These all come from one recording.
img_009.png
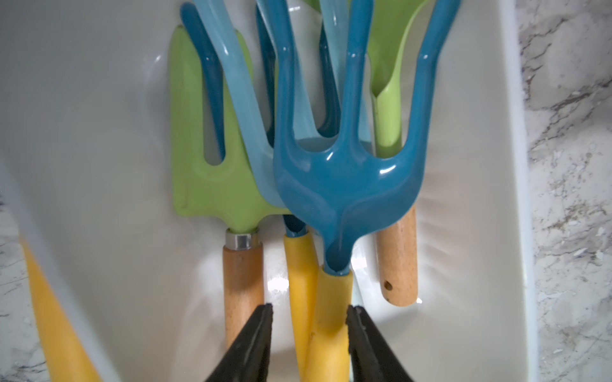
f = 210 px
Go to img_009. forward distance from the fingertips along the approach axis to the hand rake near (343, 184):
0.02 meters.
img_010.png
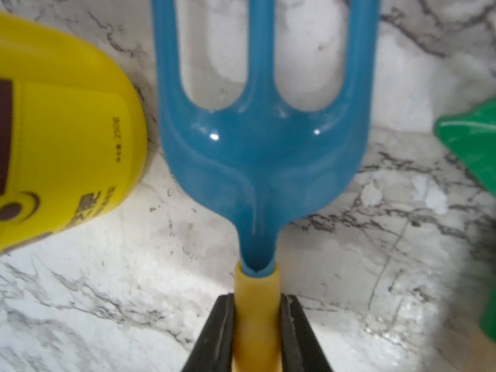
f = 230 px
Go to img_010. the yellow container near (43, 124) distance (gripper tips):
0.09 meters.
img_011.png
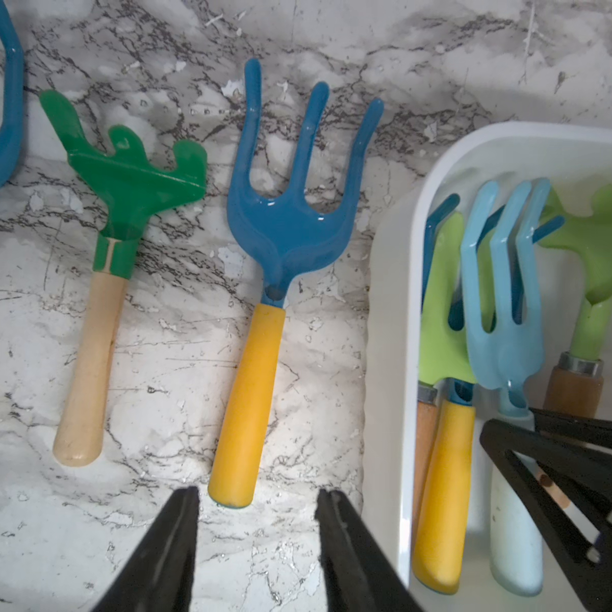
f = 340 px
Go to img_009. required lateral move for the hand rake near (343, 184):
Right.
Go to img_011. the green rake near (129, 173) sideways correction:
Left by 0.06 meters.
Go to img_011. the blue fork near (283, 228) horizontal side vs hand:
Right.
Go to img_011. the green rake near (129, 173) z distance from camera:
0.17 meters.
